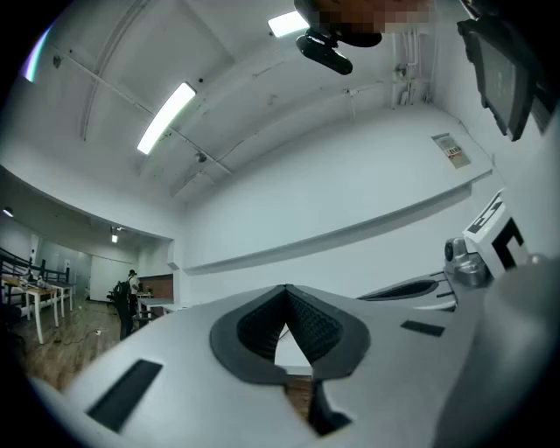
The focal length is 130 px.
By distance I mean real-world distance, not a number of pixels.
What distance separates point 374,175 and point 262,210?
4.633ft

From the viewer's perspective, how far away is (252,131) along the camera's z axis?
5.688ft

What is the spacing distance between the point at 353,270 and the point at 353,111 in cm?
213.5

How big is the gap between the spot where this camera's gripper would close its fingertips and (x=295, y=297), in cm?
2.2

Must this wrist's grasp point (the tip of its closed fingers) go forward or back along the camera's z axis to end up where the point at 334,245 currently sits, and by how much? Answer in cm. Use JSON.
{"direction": "forward", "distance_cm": 124.0}

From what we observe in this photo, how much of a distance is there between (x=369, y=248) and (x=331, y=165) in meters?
1.040

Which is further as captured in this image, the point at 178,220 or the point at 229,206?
the point at 178,220

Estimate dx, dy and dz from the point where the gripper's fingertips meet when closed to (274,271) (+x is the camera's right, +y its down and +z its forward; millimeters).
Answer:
(-93, 558, 1462)

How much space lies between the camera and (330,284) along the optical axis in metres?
1.252

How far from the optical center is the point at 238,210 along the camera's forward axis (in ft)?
6.403

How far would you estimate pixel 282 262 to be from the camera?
1566 mm

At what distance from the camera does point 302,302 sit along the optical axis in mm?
79

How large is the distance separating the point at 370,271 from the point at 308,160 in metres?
1.511

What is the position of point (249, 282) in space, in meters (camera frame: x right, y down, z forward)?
(-0.427, 0.815, 1.679)

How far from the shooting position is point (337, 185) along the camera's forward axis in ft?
4.540

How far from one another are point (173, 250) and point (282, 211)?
2487 mm

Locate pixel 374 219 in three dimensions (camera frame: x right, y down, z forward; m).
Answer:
(0.935, -0.031, 1.158)

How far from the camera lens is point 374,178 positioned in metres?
1.218

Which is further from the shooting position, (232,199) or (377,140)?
(232,199)

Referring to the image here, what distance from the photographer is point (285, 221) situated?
1.544 meters

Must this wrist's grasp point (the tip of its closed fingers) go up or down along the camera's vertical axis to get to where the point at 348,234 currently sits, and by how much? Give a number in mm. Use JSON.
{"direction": "down", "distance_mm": 72}

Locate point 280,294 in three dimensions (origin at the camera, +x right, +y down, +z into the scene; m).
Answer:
(-0.001, 0.056, 0.095)

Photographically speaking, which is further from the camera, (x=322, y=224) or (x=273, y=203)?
(x=273, y=203)

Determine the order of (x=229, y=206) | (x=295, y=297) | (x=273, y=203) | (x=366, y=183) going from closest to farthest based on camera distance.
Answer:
(x=295, y=297) < (x=366, y=183) < (x=273, y=203) < (x=229, y=206)

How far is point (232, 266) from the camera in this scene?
1.885 meters

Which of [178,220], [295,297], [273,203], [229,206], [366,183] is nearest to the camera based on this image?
[295,297]

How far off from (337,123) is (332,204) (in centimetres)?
135.6
